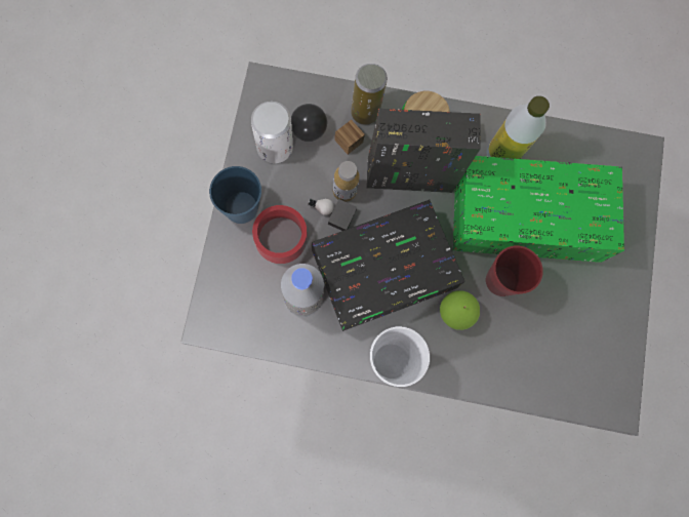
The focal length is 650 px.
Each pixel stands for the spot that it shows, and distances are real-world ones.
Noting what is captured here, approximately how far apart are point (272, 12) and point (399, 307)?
1.55m

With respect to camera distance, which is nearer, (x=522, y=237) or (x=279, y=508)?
(x=522, y=237)

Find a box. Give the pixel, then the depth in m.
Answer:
(421,149), 0.995 m

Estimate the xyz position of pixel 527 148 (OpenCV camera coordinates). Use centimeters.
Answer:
(30.5, -18.4, 111.4)

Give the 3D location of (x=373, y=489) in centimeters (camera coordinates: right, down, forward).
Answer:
(8.5, 68.2, 193.7)

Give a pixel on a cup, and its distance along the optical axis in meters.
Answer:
[236, 194], 1.162 meters

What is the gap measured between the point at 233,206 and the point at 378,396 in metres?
1.03

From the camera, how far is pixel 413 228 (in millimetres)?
1099

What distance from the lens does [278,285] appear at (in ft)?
3.72

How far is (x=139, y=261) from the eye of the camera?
6.736 feet

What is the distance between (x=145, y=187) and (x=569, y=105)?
1.44 m

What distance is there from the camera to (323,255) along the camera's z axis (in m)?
1.08

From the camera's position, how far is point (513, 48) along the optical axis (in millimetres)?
2278

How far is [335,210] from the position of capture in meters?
1.15

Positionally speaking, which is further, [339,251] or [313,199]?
[313,199]

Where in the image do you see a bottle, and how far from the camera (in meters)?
(346, 182), 1.087 meters

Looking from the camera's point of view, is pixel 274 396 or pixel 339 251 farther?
pixel 274 396

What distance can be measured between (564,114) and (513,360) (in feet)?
4.47

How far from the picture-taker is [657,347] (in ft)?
6.80

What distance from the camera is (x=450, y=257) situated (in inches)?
42.92
